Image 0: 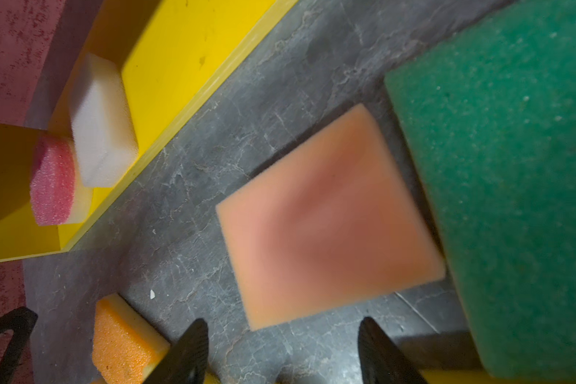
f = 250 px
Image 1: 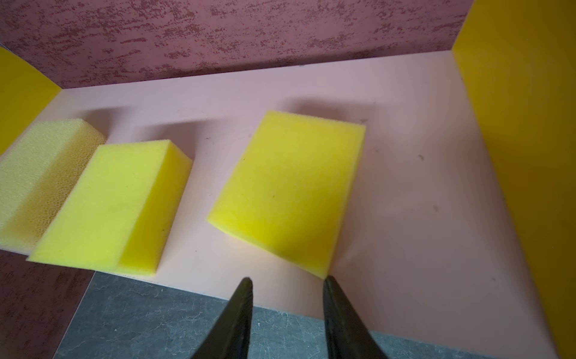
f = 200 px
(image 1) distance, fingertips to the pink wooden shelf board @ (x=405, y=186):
9.5 cm
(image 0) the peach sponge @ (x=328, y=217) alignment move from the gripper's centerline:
right 2.4 cm / up 2.8 cm
